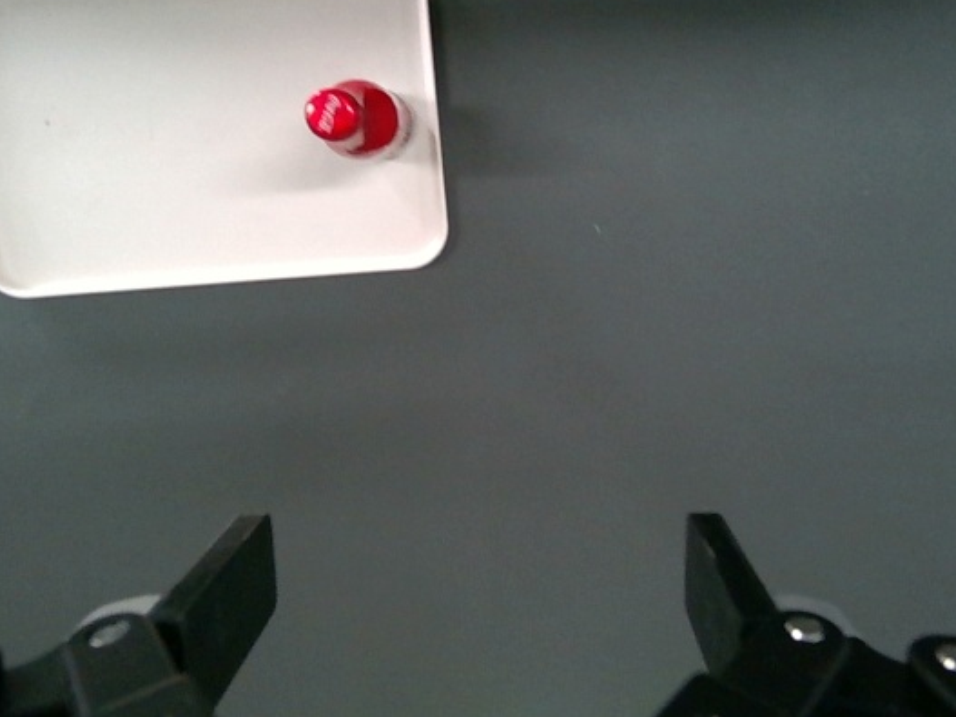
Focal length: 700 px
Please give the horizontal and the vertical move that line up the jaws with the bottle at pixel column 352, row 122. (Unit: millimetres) 82 millimetres to the left / 113 millimetres up.
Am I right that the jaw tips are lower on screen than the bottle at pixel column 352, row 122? Yes.
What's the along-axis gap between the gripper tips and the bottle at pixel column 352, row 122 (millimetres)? About 246 millimetres.
